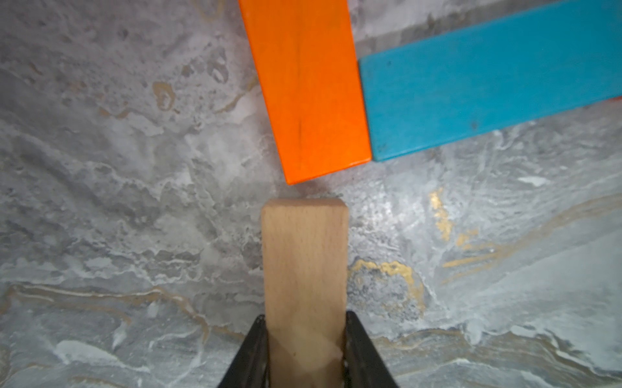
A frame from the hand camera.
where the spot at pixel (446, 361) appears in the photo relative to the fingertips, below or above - below
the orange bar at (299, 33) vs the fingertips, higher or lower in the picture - higher
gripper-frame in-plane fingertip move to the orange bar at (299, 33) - left: 0.002 m, up: 0.099 m
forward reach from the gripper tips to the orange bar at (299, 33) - 0.008 m
